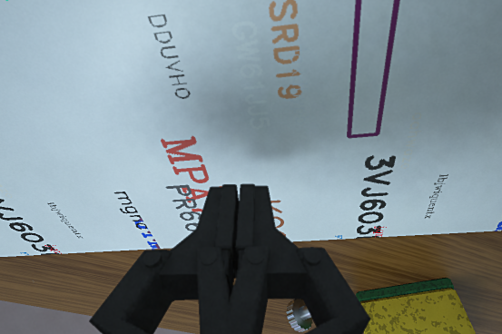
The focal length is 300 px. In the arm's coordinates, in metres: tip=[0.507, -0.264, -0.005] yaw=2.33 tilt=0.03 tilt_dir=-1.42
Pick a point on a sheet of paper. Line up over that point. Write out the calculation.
Sheet of paper: at (253, 79)
Spot straight below the gripper: (244, 156)
Offset right in the image: about 0.005 m
Offset up in the image: about 0.035 m
Image right, in the arm's axes = (cos(yaw), sin(yaw)) = (cos(2.33), sin(2.33)) = (-0.688, 0.725)
Image up, in the arm's axes = (-sin(yaw), cos(yaw)) = (-0.725, -0.688)
Move = offset right * image right + offset up * image up = 0.005 * (-0.688, 0.725) + 0.035 * (-0.725, -0.688) = (-0.029, -0.020) m
Goal = tip + move = (0.507, -0.264) + (-0.029, -0.020) = (0.478, -0.284) m
Distance to move = sqrt((-0.029)^2 + (-0.020)^2) = 0.035 m
Lined up before the move (within 0.02 m)? 0.035 >= 0.02, so no
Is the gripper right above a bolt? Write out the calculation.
Bolt: at (299, 315)
Spot straight below the gripper: (244, 156)
Offset right in the image: about 0.029 m
Offset up in the image: about -0.132 m
Image right, in the arm's axes = (cos(yaw), sin(yaw)) = (cos(2.33), sin(2.33)) = (-0.688, 0.725)
Image up, in the arm's axes = (-sin(yaw), cos(yaw)) = (-0.725, -0.688)
Move = offset right * image right + offset up * image up = 0.029 * (-0.688, 0.725) + (-0.132) * (-0.725, -0.688) = (0.076, 0.112) m
Goal = tip + move = (0.507, -0.264) + (0.076, 0.112) = (0.583, -0.152) m
Distance to move = sqrt(0.076^2 + 0.112^2) = 0.135 m
Lined up (within 0.02 m)? 0.135 >= 0.02, so no
